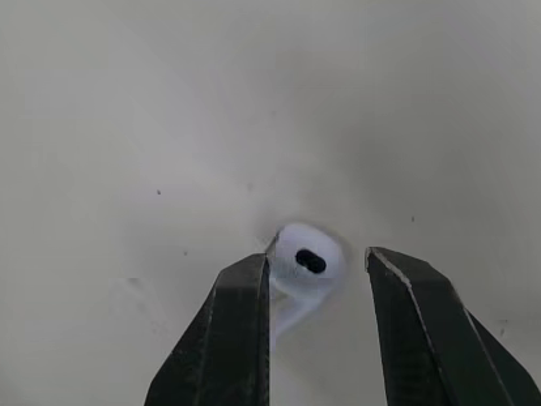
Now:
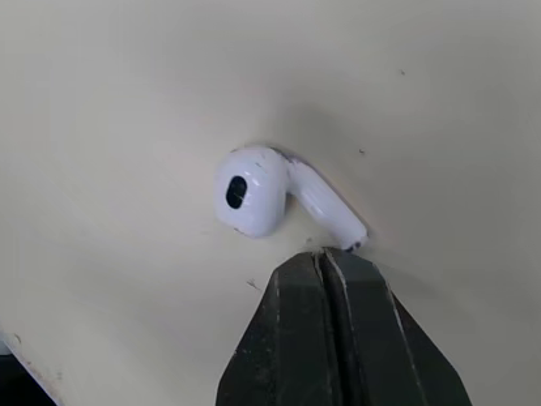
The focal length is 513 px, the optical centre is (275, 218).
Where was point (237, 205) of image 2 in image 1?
moved
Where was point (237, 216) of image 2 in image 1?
moved
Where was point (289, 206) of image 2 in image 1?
moved
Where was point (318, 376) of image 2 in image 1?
on the gripper
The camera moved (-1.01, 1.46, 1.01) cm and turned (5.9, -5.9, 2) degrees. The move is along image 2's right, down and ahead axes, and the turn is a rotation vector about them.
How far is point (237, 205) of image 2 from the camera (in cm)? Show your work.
Match in image 1: it moved, so can't triangulate
Depth by eye ≈ 9.5 cm
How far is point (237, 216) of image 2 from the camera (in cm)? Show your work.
Match in image 1: it moved, so can't triangulate
Depth by eye ≈ 9.5 cm
